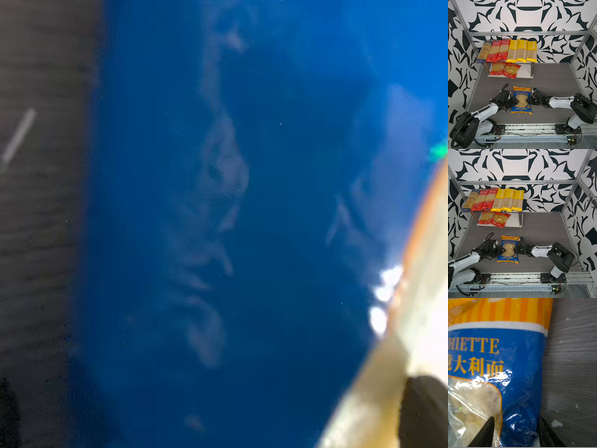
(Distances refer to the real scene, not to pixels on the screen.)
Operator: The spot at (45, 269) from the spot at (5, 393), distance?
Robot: Roughly 1.9 cm
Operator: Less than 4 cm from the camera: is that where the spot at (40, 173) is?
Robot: Nope
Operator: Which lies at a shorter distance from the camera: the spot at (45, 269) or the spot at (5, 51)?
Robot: The spot at (5, 51)
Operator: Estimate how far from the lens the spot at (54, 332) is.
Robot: Roughly 11.0 cm
